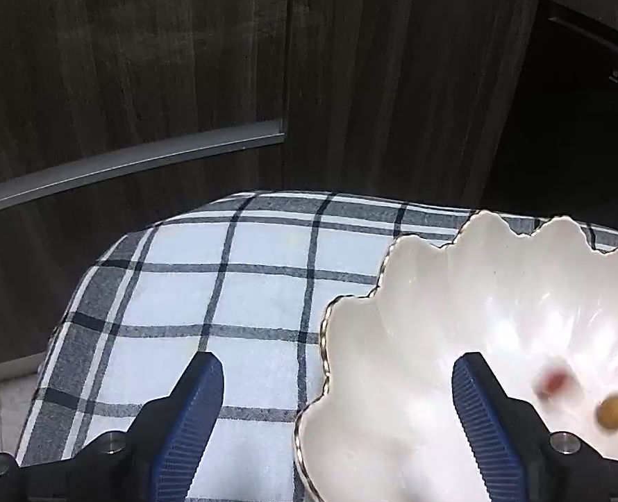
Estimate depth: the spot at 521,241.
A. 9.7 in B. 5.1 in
A
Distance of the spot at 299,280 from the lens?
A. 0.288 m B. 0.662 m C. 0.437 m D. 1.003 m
A
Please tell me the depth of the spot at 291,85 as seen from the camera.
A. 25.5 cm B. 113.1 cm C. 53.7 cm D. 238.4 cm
C
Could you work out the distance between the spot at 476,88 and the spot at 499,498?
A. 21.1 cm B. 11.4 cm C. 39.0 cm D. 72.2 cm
D
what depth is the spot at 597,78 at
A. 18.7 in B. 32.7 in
A
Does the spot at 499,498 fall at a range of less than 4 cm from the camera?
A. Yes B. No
B
